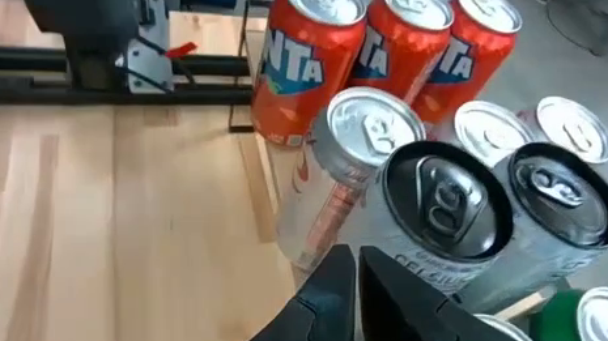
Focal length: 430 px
will need to grip the black lid near (447,200), how wide is it
(A) 11 cm
(B) 5 cm
=> B
What distance is there between the black-topped can near (566,207) and the green can near (592,320)?
(A) 6 cm
(B) 25 cm
(C) 52 cm
(D) 12 cm
=> A
Of the two, the black lid near (447,200) and the green can near (592,320), which is closest to the camera?
(A) the black lid
(B) the green can
=> A
How far away does the black-topped can near (566,207) sit from the point where this was shot?
(A) 10 cm
(B) 17 cm
=> B
